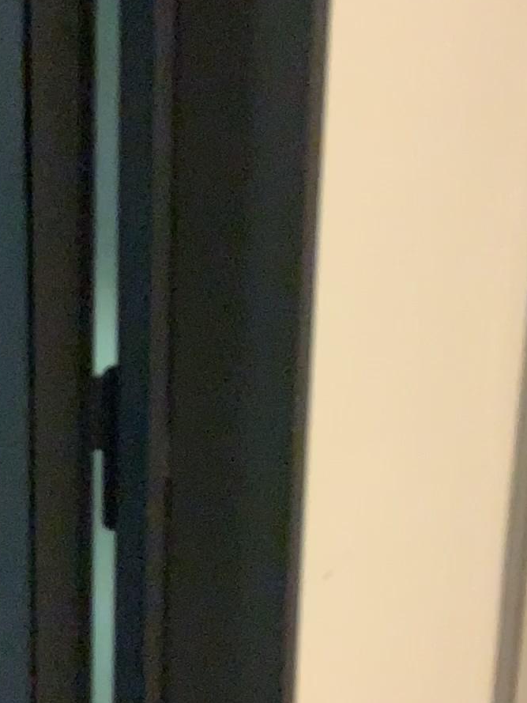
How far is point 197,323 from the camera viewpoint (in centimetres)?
98

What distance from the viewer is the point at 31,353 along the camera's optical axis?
1.07m

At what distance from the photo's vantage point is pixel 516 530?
5.51ft

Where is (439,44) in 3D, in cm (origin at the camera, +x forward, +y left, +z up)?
(122, -17, 29)

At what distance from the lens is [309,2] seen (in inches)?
35.3

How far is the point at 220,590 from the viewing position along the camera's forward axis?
1.03 metres

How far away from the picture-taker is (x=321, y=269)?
98 cm

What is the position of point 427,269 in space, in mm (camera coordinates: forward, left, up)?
(1303, -165, 82)

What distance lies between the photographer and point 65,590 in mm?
1131

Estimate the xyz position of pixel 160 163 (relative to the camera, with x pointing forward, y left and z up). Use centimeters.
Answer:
(97, 8, 14)

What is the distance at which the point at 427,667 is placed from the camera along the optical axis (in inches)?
60.5

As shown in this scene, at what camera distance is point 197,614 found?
105 cm
